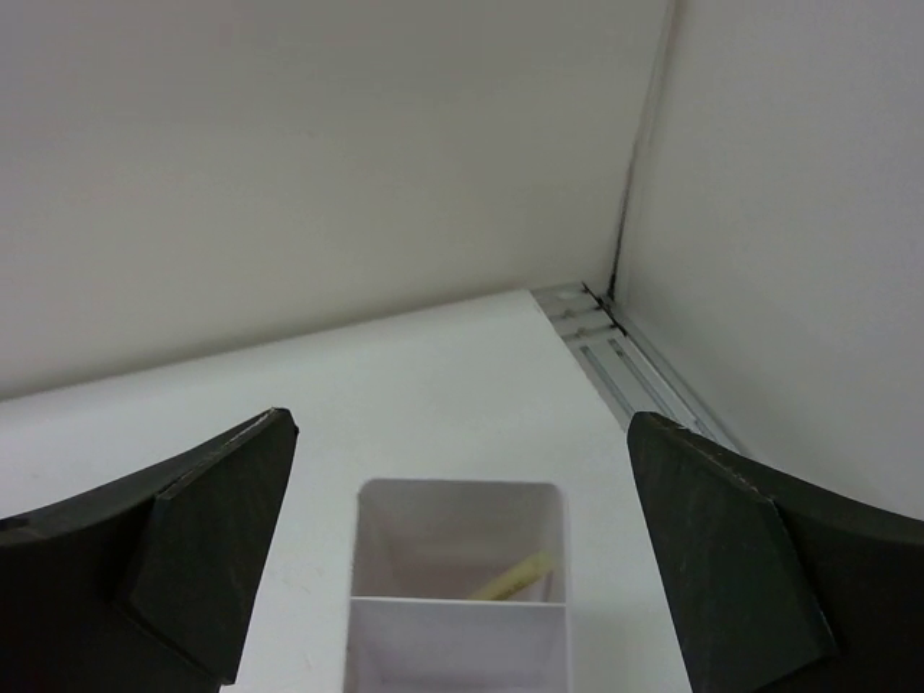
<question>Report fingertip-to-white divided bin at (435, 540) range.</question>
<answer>Roughly 16.2 centimetres</answer>
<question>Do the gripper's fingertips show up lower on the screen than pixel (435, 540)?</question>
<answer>No</answer>
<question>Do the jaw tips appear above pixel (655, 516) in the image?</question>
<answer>Yes</answer>
